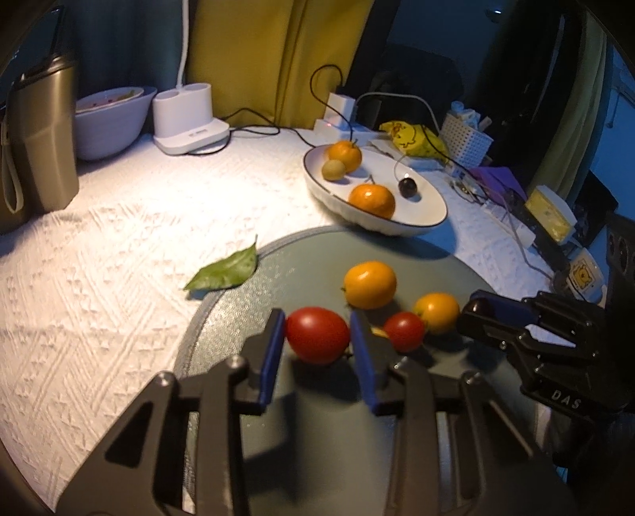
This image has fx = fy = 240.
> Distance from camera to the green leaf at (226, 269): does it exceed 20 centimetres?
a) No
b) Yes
a
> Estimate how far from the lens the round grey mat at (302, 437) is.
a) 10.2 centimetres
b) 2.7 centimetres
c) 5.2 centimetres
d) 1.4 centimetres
a
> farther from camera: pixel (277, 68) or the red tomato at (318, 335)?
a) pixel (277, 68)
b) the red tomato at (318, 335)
a
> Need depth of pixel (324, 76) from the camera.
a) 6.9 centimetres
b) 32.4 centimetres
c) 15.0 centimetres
b
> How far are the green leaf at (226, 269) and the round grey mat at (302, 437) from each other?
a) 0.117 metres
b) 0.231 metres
a
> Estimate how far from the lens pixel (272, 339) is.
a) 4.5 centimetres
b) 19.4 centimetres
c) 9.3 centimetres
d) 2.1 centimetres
c
